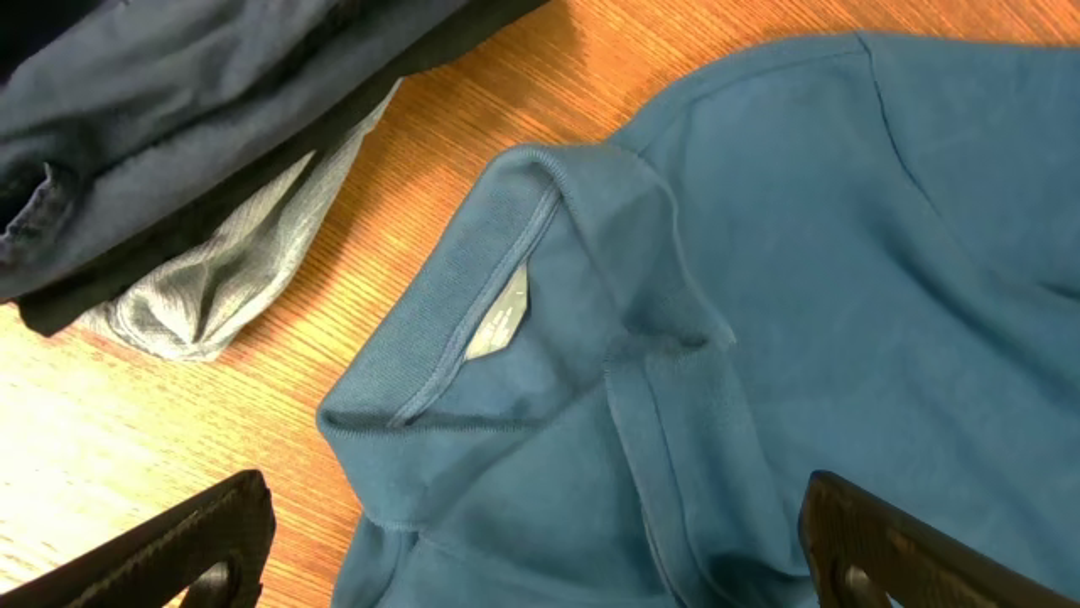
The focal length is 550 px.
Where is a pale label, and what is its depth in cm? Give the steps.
Location: (502, 316)
Edge pixels: (483, 355), (527, 271)
Span in the image = √((527 - 483)² + (355 - 271)²) = 95 px
Physical span ≈ 4.3 cm
Depth = focal length × physical span / span in the image = 550 × 4.3 / 95 = 24.9 cm
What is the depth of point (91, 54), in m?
0.133
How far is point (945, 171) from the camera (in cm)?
29.9
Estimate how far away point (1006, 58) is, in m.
0.303
